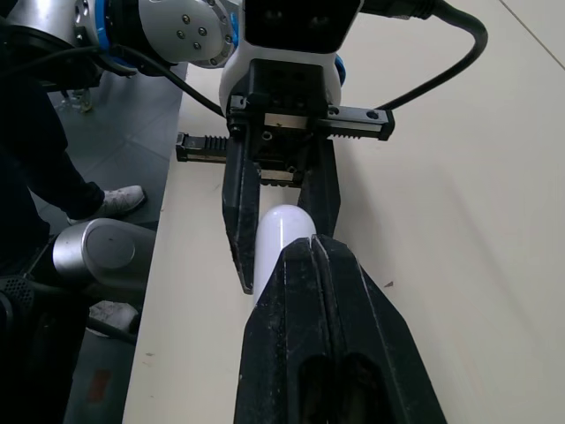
est. distance the case located at (281, 231) to the surface at (379, 307):
5.2 centimeters
the case located at (281, 231) depth value:
11.3 centimeters
depth of the surface at (361, 171):
29.6 centimeters
greater camera distance (the surface at (379, 307), the surface at (327, 86)):
the surface at (327, 86)
